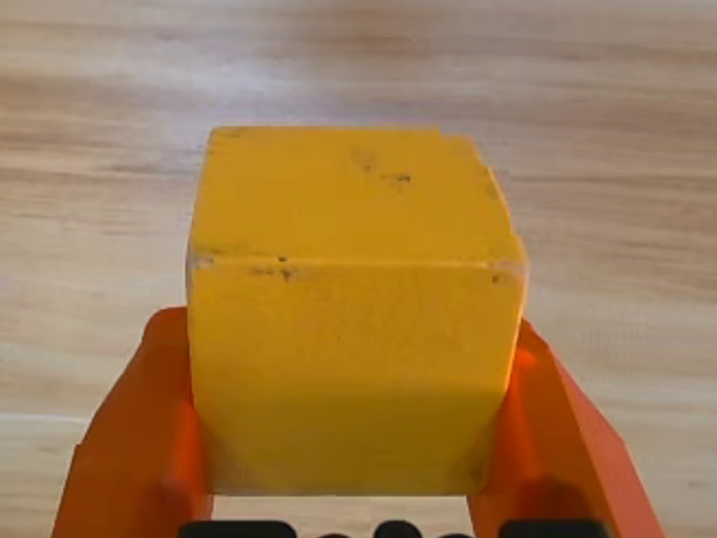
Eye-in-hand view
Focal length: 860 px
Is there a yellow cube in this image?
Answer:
Yes.
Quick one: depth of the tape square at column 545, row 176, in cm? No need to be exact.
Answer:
No tape square in this image.
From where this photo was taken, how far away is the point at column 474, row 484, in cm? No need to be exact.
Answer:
13 cm.
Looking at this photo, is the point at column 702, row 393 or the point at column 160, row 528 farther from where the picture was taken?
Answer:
The point at column 702, row 393.
